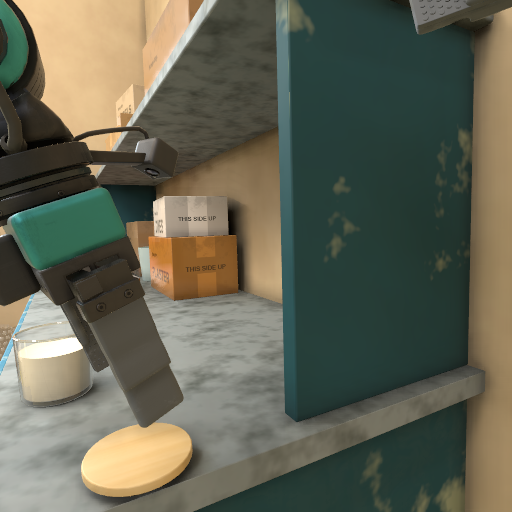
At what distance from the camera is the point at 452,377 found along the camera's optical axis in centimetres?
40.0

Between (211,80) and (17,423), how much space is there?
468 mm

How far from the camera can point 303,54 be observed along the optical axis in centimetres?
29.7

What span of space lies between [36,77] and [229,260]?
0.73m

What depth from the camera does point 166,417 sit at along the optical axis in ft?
1.09

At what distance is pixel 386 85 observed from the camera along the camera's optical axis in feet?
1.12

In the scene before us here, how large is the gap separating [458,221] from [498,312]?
0.359ft

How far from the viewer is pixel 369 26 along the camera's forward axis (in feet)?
1.08

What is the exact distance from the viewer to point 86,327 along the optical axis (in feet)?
0.93

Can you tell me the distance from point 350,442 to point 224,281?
62.8 cm

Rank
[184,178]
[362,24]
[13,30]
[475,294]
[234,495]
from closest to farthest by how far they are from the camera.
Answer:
[13,30] → [234,495] → [362,24] → [475,294] → [184,178]

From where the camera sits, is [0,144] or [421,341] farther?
[421,341]

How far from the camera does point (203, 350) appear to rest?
0.51 metres

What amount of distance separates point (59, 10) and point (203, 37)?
162.8cm

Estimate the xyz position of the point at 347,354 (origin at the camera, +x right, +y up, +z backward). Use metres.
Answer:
(0.086, -0.092, -0.339)

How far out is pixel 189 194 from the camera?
131.9 centimetres

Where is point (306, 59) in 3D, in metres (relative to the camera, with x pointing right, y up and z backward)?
(0.042, 0.162, -0.298)

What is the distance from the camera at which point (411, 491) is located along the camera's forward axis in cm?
39.6

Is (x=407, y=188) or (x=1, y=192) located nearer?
(x=1, y=192)

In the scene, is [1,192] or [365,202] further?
[365,202]

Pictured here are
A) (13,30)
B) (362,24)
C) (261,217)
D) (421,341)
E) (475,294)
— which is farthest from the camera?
(261,217)

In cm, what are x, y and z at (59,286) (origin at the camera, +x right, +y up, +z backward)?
(-10.1, -1.6, -18.6)

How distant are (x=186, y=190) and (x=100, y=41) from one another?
90.6cm
